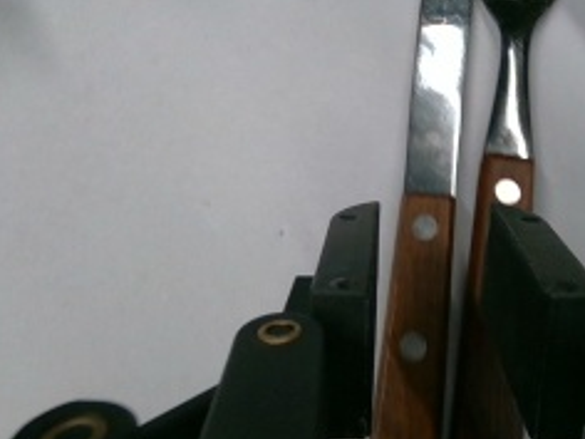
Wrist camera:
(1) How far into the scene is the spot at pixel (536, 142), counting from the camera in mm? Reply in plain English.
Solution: The depth of the spot at pixel (536, 142) is 132 mm.
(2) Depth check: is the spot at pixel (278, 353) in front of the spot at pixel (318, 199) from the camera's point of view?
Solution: yes
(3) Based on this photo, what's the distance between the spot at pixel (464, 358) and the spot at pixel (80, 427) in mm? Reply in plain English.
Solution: The segment joining the spot at pixel (464, 358) and the spot at pixel (80, 427) has a length of 70 mm.
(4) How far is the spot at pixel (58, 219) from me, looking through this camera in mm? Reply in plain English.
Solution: The z-distance from the camera to the spot at pixel (58, 219) is 156 mm.
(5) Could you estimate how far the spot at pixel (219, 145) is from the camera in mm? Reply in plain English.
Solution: The distance from the camera to the spot at pixel (219, 145) comes out to 152 mm.
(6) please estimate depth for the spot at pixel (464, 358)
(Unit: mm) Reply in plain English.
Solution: The z-distance from the camera to the spot at pixel (464, 358) is 102 mm.
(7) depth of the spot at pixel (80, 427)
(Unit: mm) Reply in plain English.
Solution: From the viewpoint of this photo, the spot at pixel (80, 427) is 60 mm away.
